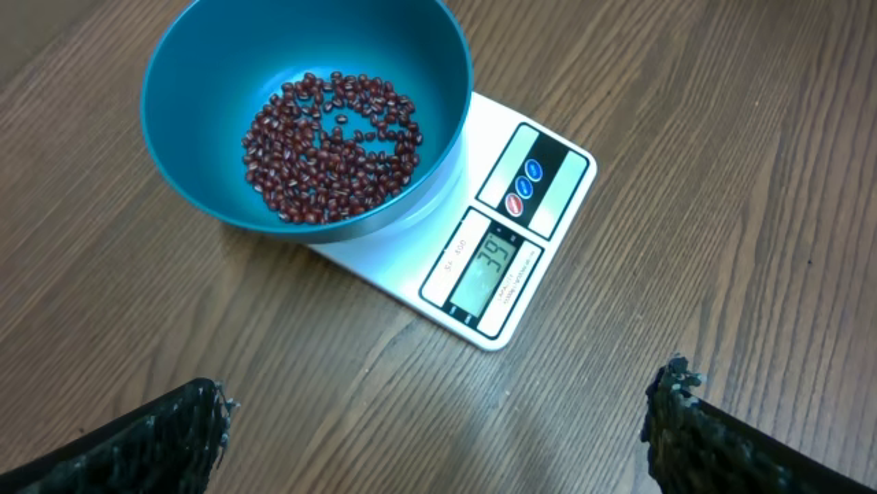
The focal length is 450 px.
The fingertips lie closer to one of the white plastic scale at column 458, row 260 and the round blue plastic bowl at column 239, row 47: the white plastic scale.
